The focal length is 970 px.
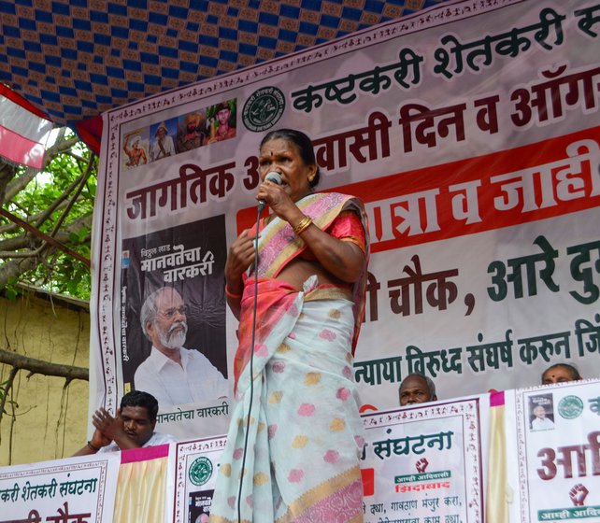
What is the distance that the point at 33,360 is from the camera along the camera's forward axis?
7770 millimetres

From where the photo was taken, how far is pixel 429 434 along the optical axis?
336 cm

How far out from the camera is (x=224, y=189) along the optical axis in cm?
605

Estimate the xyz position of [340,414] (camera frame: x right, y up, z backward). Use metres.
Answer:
(0.13, -0.48, -3.06)

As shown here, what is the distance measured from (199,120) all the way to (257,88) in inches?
18.4

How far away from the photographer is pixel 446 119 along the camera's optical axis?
5.35 metres

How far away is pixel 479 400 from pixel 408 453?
0.31m

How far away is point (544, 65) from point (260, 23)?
166 centimetres

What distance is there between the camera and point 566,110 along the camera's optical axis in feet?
16.4

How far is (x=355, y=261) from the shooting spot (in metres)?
3.18

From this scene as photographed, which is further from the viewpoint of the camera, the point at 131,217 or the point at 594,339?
the point at 131,217

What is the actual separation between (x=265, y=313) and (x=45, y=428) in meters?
8.76

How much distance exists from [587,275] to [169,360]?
2.57m

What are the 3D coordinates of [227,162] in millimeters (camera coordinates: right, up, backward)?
(-452, 621, -6078)

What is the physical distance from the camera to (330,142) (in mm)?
5703

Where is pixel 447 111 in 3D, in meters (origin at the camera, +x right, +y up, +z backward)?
(0.81, 0.82, -5.35)

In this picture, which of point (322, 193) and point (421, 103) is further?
point (421, 103)

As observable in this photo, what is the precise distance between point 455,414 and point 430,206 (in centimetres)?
213

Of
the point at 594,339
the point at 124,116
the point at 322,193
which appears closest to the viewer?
the point at 322,193

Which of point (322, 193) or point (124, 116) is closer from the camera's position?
point (322, 193)

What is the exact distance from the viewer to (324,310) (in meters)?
3.18

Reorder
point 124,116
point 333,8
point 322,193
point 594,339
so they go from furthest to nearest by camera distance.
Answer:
point 124,116
point 333,8
point 594,339
point 322,193

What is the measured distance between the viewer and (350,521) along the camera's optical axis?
9.77ft
